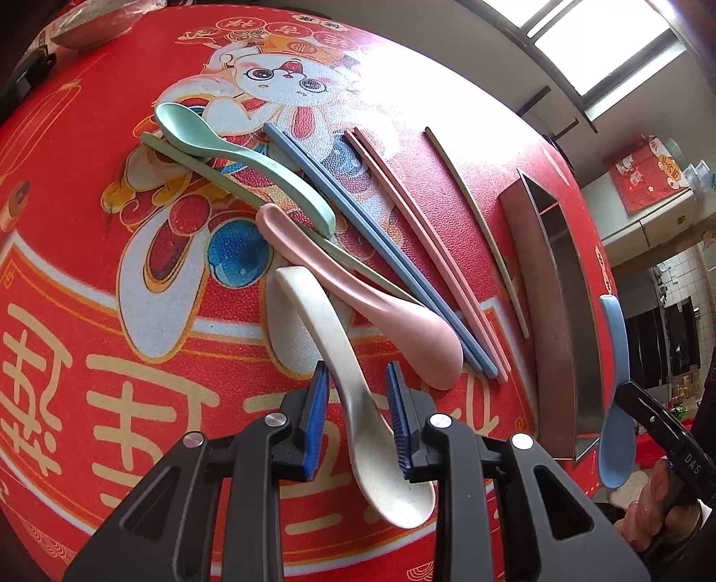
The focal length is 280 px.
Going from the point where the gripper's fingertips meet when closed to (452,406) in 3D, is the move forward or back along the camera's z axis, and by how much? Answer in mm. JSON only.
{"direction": "forward", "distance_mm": 22}

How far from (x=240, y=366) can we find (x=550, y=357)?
0.226 meters

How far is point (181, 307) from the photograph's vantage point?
11.1 cm

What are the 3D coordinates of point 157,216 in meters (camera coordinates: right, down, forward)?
(-0.107, -0.044, 0.117)

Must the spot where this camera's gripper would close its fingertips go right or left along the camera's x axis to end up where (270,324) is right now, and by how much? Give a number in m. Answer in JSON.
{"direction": "left", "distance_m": 0.040}

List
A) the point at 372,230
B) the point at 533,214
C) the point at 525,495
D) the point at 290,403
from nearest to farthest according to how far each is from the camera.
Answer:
the point at 525,495 → the point at 290,403 → the point at 372,230 → the point at 533,214

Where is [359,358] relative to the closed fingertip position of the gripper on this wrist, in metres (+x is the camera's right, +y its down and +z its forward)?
(0.002, -0.004, 0.009)

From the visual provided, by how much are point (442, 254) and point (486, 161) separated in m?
0.193

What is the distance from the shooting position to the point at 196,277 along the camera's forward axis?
4.65 inches

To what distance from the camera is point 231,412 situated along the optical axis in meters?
0.107

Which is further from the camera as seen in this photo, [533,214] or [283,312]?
[533,214]

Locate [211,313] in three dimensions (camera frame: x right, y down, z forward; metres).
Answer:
(-0.067, 0.007, 0.117)

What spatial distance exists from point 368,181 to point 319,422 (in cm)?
15.8

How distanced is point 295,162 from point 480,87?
1395mm

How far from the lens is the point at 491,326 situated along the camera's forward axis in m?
0.187

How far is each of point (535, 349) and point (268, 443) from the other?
0.743 ft

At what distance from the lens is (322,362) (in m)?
0.118

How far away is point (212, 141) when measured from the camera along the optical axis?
133 millimetres

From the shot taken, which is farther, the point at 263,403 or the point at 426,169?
the point at 426,169

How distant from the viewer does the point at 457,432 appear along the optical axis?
7.3 cm

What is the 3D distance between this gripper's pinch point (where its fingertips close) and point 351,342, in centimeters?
1.6

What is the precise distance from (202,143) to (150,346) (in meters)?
0.118

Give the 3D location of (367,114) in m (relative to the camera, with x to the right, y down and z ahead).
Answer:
(0.011, -0.168, 0.213)

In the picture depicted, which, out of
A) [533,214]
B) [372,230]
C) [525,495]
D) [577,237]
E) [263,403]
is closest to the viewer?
[525,495]

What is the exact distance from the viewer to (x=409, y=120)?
0.237 meters

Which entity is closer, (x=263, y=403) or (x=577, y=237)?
(x=263, y=403)

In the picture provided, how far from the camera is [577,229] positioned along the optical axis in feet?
1.235
